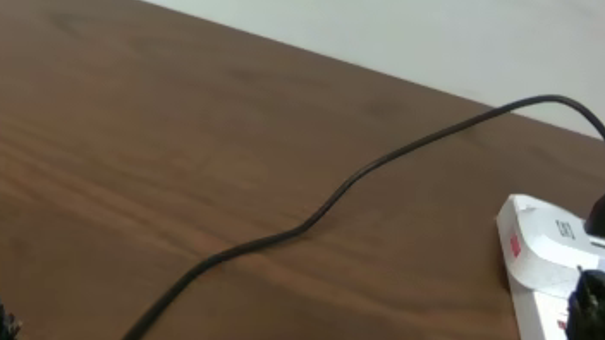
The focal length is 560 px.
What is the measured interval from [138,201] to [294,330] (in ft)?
0.430

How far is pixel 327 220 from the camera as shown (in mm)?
393

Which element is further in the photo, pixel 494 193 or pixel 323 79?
pixel 323 79

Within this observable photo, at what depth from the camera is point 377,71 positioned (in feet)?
2.042

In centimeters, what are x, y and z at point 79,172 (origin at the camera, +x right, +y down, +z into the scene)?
(-14.9, 0.2, 36.7)

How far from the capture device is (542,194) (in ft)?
1.614

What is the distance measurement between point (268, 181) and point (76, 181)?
0.134 metres

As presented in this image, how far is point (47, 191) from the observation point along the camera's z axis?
34.5 cm

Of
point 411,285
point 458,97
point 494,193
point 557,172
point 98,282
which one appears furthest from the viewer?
point 458,97

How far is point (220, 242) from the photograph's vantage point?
35.0 cm

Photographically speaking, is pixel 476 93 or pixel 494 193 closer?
pixel 494 193

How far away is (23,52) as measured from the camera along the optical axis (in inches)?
18.49

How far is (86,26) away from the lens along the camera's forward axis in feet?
1.766

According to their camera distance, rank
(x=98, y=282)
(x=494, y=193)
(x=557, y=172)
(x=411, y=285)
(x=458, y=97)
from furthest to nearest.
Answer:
(x=458, y=97) → (x=557, y=172) → (x=494, y=193) → (x=411, y=285) → (x=98, y=282)

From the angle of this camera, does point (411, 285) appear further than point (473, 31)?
No

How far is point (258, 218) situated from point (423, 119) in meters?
0.248

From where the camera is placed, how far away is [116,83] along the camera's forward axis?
46.9cm

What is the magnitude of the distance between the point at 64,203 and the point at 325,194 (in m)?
0.181

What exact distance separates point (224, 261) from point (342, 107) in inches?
9.60

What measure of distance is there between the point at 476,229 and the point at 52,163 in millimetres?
308

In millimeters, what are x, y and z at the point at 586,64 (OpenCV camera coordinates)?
(292, -109, 581)

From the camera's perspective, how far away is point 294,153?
17.65 inches

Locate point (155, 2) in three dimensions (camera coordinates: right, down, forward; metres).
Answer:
(-0.170, -0.193, 0.623)
